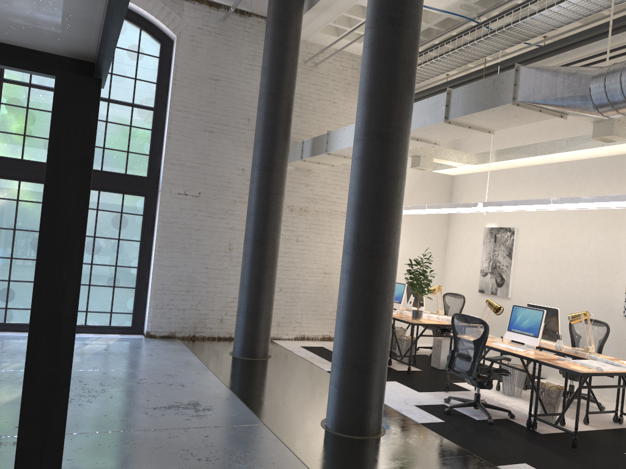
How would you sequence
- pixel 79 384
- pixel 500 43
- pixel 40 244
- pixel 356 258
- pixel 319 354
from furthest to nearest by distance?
pixel 319 354 → pixel 500 43 → pixel 79 384 → pixel 356 258 → pixel 40 244

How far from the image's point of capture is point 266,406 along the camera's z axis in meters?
5.48

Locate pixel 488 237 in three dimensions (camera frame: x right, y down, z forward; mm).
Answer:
(3132, -100, 9660)

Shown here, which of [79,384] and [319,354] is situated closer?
[79,384]

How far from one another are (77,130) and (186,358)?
570cm

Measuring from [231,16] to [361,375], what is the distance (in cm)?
654

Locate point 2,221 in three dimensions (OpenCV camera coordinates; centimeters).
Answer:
(-449, -31, 784)

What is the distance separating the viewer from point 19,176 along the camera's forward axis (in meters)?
7.86

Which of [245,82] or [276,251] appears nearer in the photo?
[276,251]

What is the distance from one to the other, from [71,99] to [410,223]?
8848 mm

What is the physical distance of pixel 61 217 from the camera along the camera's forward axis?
2000mm

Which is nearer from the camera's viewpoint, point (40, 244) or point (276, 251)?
point (40, 244)

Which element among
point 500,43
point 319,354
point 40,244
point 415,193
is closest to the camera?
point 40,244

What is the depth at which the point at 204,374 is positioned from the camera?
6.54 meters

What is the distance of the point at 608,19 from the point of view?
7.53m

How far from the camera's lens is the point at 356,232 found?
16.2 feet

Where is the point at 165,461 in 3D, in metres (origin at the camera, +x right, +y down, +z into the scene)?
(-1.06, 1.58, 3.92)

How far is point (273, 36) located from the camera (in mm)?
7727

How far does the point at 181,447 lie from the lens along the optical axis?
4.19 m

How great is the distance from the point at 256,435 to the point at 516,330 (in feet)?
11.2

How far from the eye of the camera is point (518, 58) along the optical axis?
734 centimetres

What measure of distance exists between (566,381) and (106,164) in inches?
276

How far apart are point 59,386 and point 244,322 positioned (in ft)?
18.7
